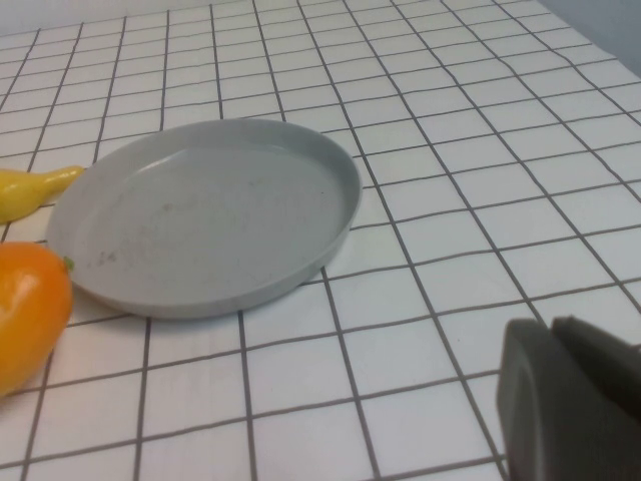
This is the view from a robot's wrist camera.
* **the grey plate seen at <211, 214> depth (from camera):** 15.8 inches.
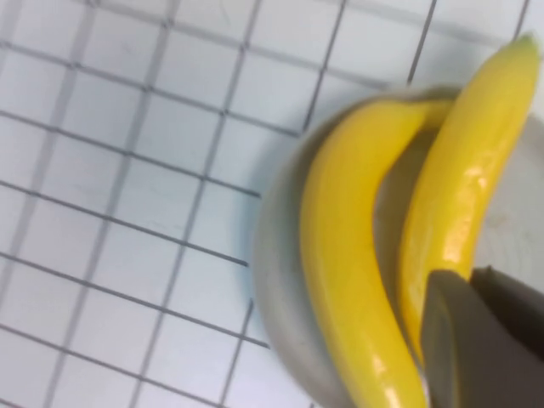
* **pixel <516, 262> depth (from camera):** 11.2 inches.
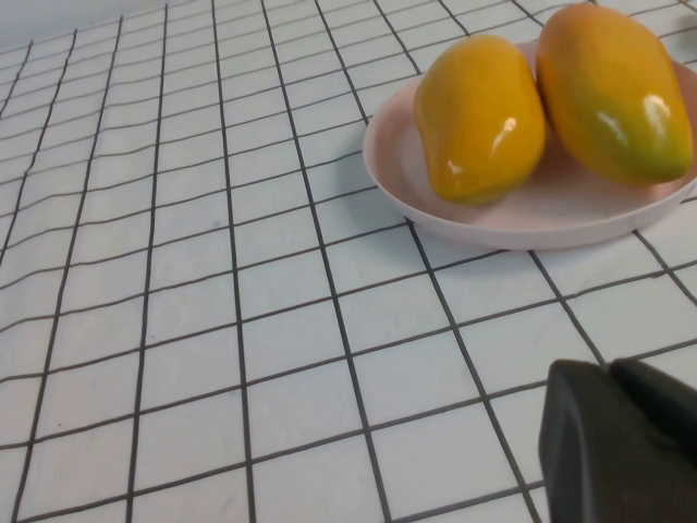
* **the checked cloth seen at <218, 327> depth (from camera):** 12.7 inches.
